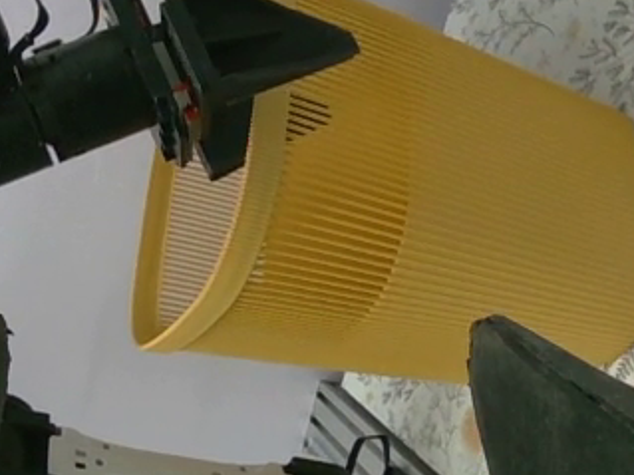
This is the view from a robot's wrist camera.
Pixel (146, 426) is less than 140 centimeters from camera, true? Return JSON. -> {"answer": true}
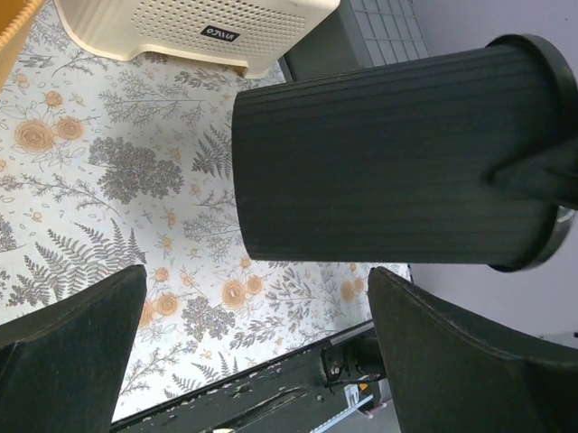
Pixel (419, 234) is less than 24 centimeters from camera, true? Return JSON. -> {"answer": false}
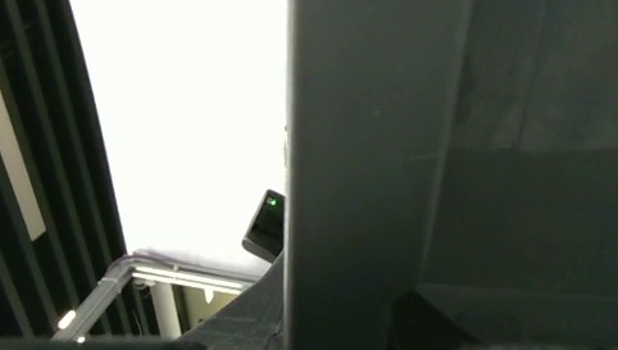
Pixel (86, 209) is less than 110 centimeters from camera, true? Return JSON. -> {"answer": false}
